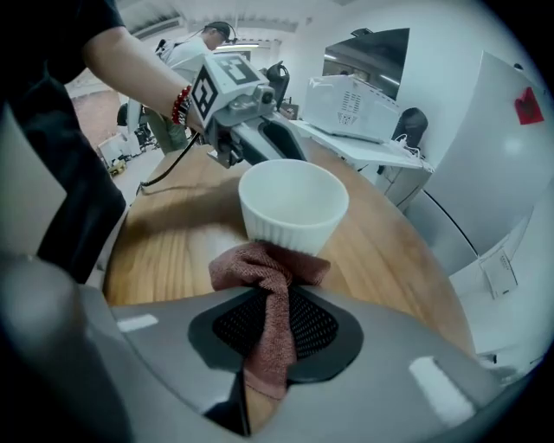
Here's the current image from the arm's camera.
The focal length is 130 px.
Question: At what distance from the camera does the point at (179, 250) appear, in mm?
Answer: 156 mm.

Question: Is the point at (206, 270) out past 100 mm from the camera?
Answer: Yes.

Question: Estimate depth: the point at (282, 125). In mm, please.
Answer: 166 mm.

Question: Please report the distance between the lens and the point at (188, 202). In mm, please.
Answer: 218 mm.

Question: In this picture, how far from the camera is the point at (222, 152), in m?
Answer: 0.172 m.

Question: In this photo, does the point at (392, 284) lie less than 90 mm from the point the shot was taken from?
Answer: No.

